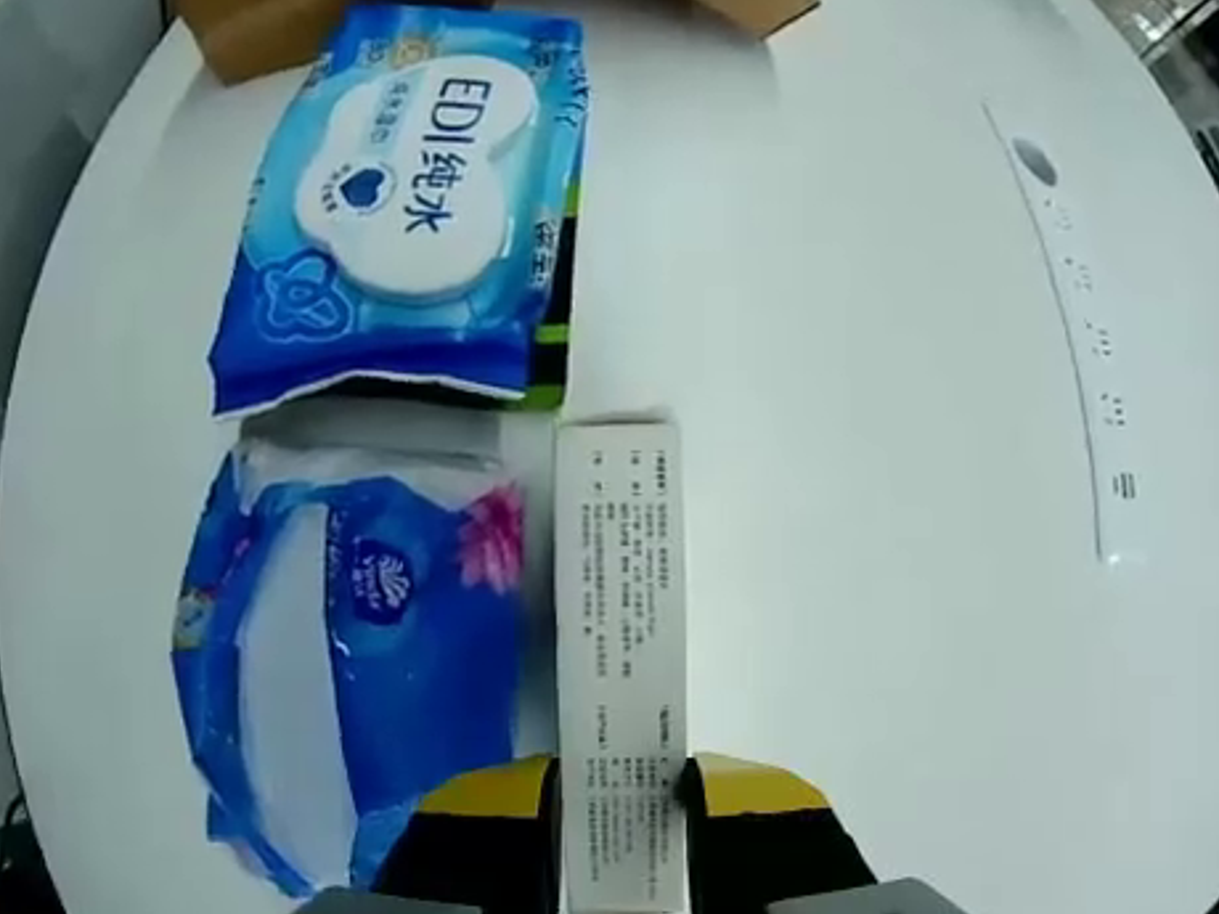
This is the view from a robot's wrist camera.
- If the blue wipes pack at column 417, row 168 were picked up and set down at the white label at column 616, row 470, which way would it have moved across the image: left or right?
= right
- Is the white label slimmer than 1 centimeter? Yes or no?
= No
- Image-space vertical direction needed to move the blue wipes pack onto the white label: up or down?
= down
